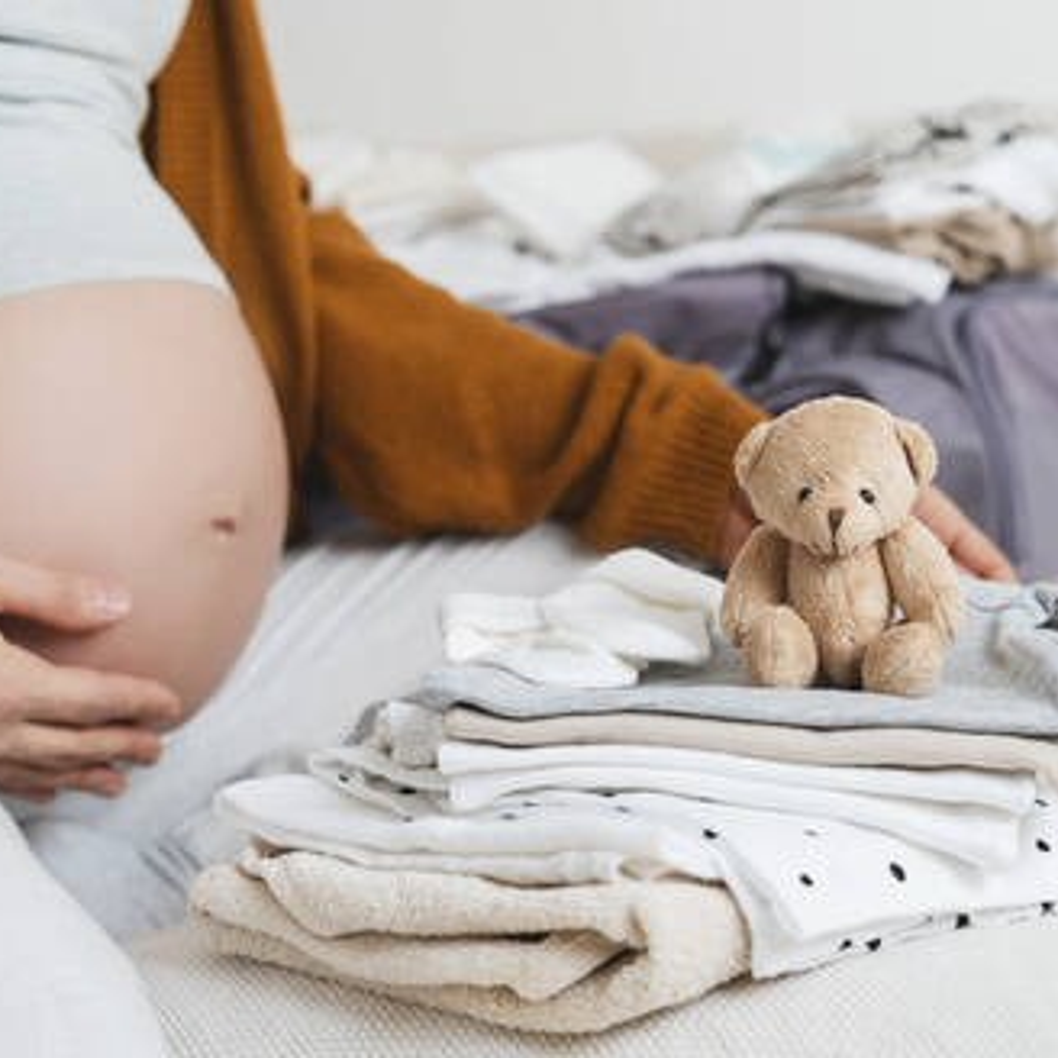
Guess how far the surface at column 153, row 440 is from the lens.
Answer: 47.0 inches
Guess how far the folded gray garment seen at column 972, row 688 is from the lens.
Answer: 34.6 inches
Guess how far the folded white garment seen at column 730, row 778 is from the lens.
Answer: 33.4 inches
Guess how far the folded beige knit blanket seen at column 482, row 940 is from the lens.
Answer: 32.6 inches
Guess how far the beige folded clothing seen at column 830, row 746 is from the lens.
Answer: 33.2 inches
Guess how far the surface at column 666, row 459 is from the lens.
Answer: 50.5 inches
